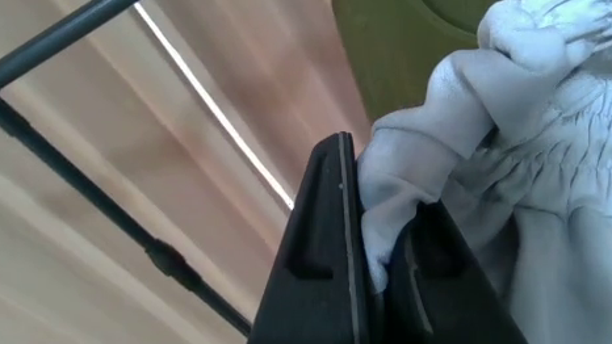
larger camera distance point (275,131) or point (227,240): point (227,240)
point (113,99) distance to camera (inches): 31
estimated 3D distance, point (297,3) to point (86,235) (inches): 25
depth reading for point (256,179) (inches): 35
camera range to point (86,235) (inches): 36
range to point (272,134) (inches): 33
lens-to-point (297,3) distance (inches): 28
